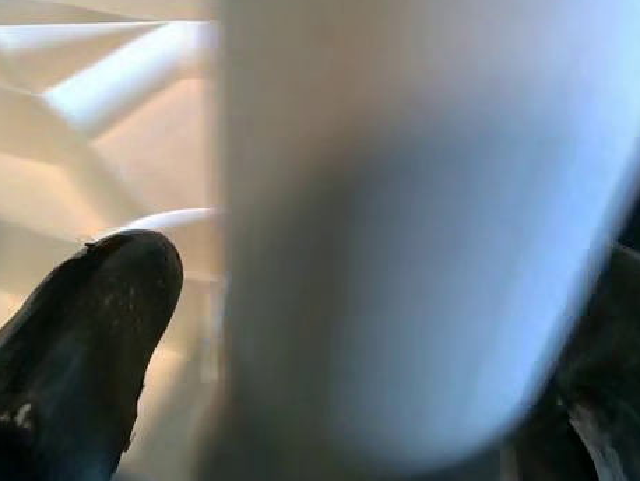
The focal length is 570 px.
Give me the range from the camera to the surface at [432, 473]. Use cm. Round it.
7 centimeters.
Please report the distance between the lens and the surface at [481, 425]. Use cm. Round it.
7 centimeters.
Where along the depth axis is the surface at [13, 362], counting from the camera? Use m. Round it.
0.06 meters.
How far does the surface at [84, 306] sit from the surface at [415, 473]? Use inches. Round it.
2 inches.
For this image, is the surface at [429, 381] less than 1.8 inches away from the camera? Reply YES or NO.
NO.
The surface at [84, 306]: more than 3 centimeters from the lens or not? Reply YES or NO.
YES.
